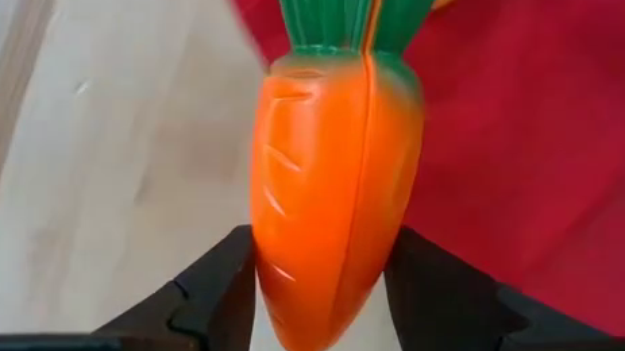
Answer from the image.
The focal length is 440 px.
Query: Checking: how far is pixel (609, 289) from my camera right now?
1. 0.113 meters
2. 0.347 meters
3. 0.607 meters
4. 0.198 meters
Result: 4
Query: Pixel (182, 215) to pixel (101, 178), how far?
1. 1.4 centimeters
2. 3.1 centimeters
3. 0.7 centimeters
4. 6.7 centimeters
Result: 2
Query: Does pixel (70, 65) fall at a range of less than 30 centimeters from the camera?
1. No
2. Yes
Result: 2
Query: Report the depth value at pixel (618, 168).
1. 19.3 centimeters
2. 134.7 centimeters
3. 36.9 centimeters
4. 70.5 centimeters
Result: 1
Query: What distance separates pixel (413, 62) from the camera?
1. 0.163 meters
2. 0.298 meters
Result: 1
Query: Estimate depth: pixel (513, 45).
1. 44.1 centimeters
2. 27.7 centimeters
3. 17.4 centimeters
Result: 3
